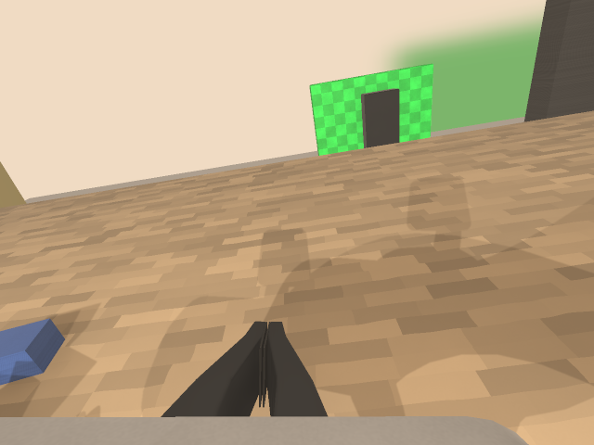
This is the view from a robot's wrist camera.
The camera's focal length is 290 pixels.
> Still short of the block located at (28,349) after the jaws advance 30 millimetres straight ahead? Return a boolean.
true
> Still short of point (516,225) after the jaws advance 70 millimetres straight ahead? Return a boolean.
true
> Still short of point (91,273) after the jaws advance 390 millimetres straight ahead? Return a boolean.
false
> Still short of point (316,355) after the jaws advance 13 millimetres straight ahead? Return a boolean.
true
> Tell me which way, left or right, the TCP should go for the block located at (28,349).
Left, that's it.
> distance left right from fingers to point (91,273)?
About 7.8 inches left.
